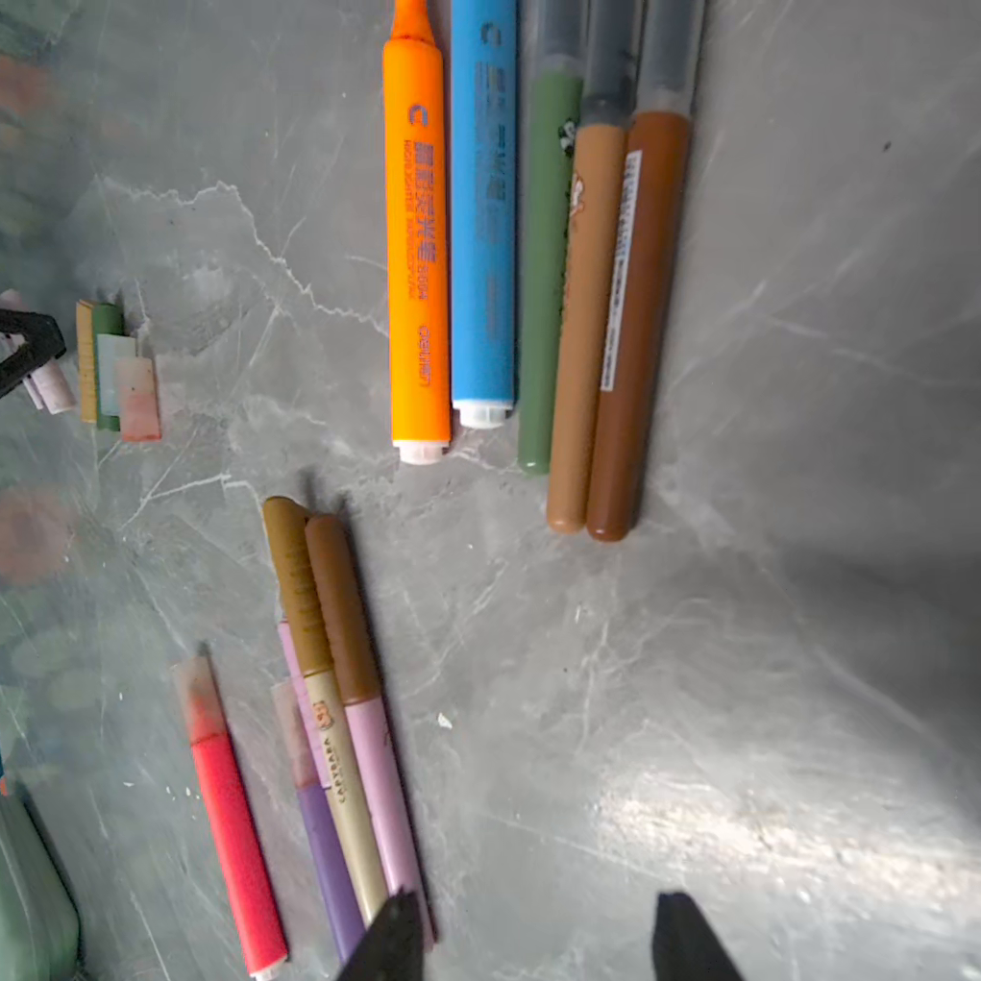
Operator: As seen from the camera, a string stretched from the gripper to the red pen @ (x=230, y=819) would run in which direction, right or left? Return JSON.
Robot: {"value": "left"}
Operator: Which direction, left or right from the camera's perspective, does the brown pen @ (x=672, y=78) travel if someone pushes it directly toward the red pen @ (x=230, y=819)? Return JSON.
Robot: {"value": "left"}
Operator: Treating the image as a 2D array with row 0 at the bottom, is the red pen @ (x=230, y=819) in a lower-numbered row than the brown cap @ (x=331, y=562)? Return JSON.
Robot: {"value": "yes"}
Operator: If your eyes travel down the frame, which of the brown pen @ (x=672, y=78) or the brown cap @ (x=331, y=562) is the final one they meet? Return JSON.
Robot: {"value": "the brown cap"}
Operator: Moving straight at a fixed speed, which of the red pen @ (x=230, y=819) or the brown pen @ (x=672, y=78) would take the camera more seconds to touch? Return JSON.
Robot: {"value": "the red pen"}
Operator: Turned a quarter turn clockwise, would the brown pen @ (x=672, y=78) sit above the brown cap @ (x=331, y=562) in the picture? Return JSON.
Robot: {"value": "no"}
